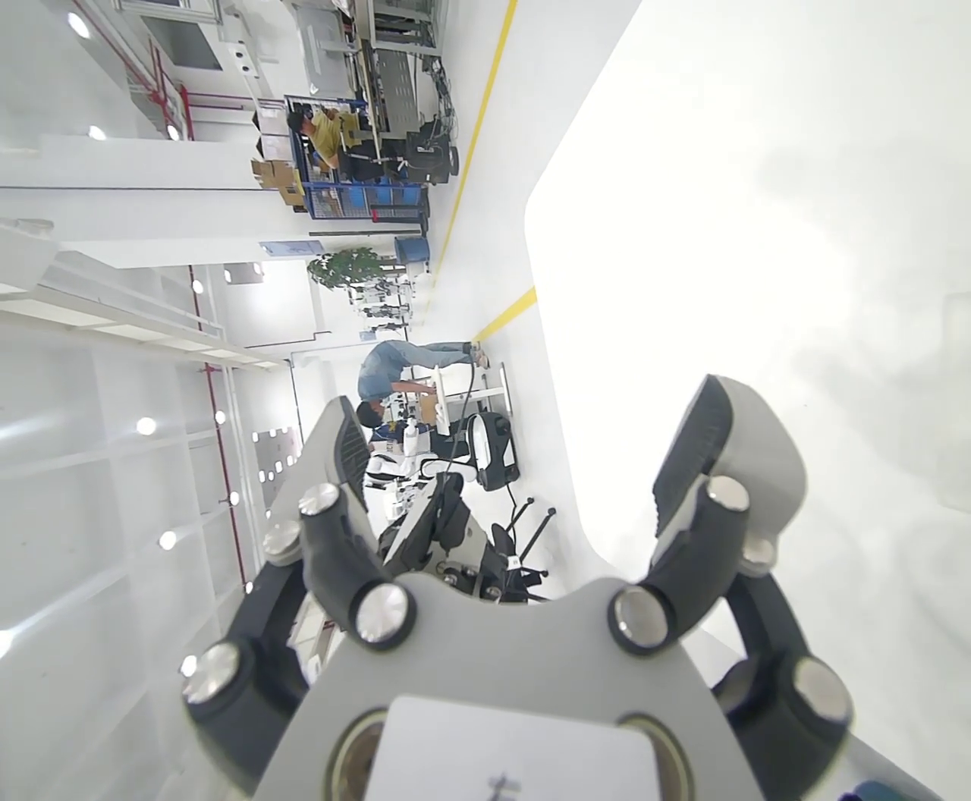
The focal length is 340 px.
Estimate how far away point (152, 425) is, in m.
4.448
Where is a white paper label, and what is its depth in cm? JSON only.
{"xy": [440, 749], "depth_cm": 4.3}
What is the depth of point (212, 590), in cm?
462.4
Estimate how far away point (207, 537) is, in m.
4.884
